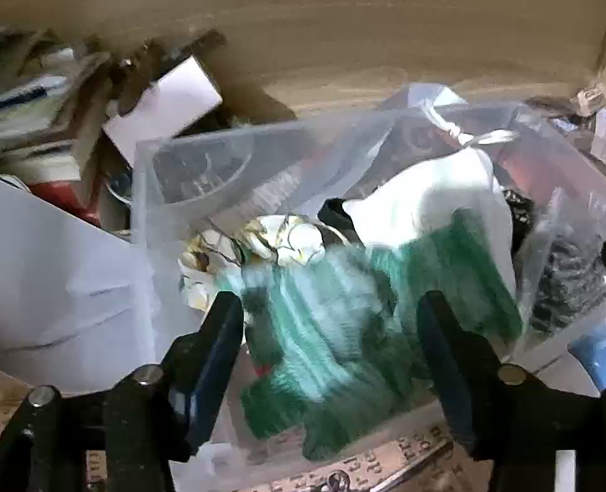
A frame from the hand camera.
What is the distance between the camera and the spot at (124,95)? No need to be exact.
About 18 centimetres.
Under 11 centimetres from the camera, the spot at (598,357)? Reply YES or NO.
NO.
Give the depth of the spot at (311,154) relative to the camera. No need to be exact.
About 23 centimetres.
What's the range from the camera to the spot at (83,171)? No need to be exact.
About 20 centimetres.
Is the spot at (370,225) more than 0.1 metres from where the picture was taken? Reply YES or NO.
YES.
